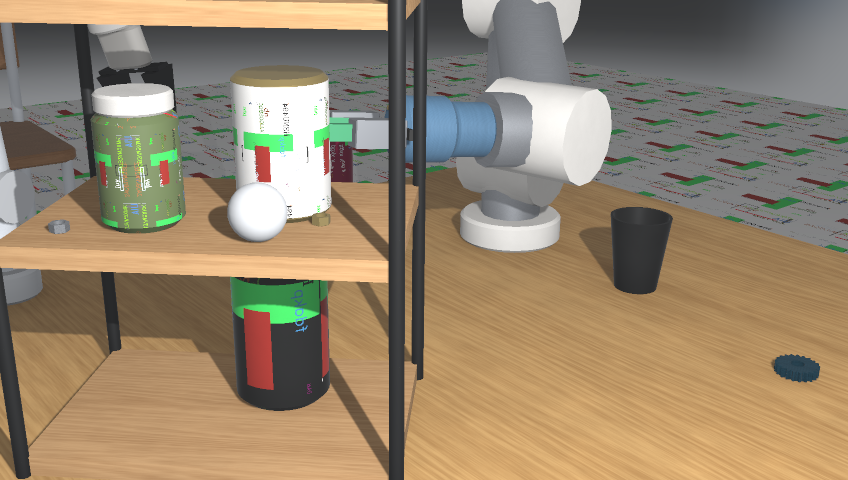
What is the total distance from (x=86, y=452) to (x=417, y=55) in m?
0.41

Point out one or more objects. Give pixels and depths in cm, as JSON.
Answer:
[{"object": "jar", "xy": [280, 341], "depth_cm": 77.3}, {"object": "gear", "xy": [797, 368], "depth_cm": 89.9}]

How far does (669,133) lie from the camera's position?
4.58 metres

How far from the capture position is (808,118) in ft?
16.21

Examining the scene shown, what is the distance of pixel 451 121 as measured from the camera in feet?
3.07

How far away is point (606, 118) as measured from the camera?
100.7 centimetres

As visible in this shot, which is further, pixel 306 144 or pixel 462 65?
pixel 462 65

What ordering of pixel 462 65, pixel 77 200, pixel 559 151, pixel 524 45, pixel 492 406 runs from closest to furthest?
pixel 77 200, pixel 492 406, pixel 559 151, pixel 524 45, pixel 462 65

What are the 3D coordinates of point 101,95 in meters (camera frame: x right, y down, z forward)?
(-0.227, -0.102, 0.670)

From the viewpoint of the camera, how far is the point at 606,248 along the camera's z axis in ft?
4.05

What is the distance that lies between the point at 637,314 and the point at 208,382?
1.536ft

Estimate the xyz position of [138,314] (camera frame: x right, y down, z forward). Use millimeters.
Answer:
(-307, 80, 1023)

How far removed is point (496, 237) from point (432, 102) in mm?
314

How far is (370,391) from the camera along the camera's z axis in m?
0.83

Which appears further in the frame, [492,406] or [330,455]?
[492,406]

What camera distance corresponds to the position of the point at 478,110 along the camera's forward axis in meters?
0.96

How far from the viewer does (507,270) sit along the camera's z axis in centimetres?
115.8

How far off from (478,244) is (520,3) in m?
0.31
